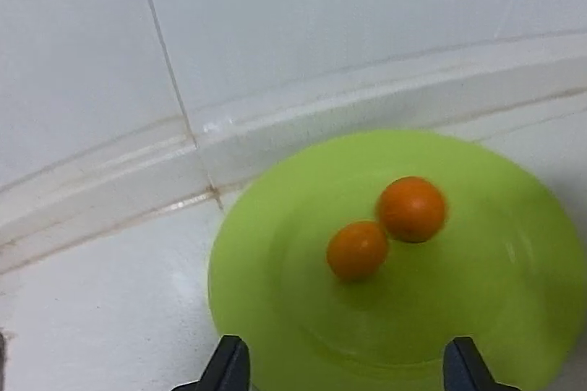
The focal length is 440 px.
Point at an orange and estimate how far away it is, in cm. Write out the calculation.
Position in the image: (413, 210)
Opposite edges: (388, 186), (435, 233)
Size in pixels = √((435 − 388)² + (233 − 186)²) = 66 px
Physical size ≈ 3.8 cm
Distance from the camera = focal length × physical size / size in pixels = 440 × 3.8 / 66 = 25.3 cm
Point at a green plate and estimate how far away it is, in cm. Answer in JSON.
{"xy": [349, 357], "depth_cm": 21.8}
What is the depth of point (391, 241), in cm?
26.8
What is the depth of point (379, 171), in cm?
30.3
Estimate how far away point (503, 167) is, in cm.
28.7
